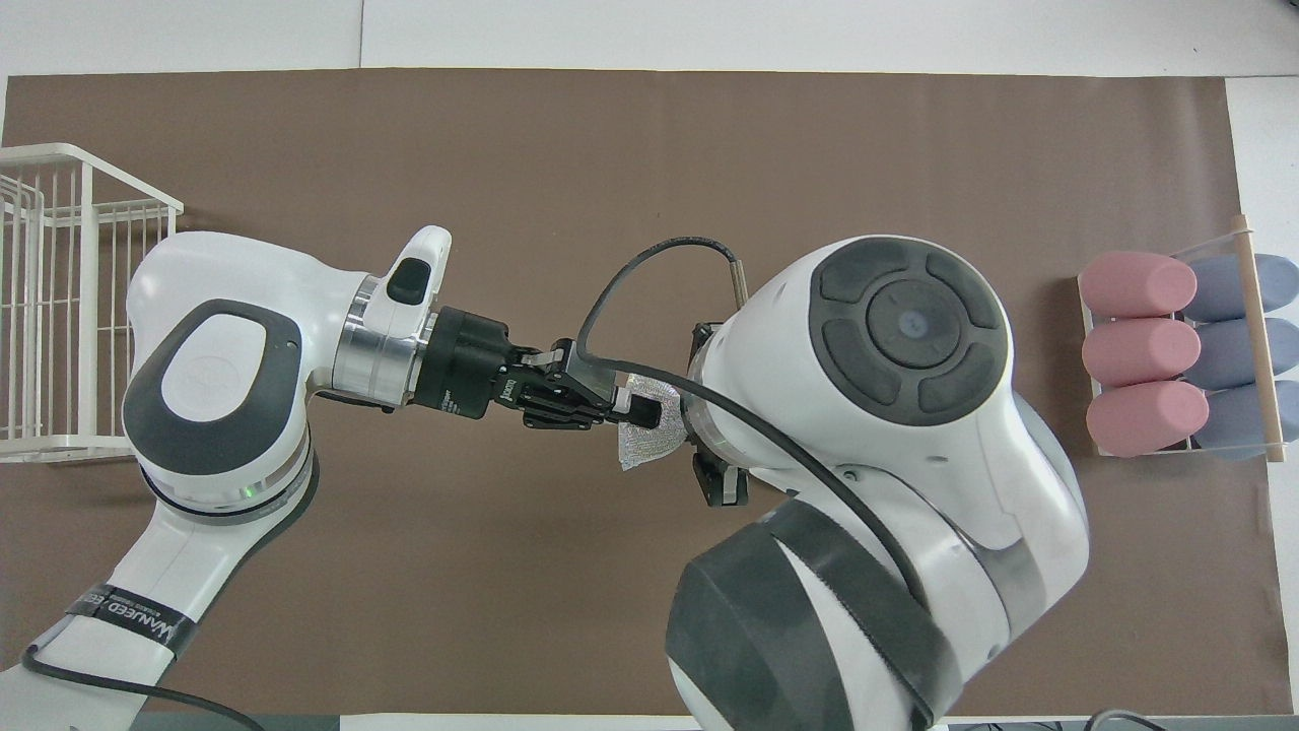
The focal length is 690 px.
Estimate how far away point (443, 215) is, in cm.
88.2
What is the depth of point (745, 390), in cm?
28.3
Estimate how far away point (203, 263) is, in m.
0.438
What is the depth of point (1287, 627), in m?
0.813
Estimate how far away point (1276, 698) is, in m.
0.809
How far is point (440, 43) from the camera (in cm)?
90.6
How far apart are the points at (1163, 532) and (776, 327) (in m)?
0.850
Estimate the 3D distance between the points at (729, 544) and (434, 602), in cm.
65.2
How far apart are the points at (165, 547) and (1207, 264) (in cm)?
101.9
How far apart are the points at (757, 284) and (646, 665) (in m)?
0.477
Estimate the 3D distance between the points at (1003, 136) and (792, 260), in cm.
31.5
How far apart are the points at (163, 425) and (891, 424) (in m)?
0.379
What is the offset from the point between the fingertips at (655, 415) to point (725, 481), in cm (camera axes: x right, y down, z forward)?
4.8, 4.1, -6.6
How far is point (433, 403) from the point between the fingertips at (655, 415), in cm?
16.6
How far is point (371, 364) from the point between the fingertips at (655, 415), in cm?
20.9
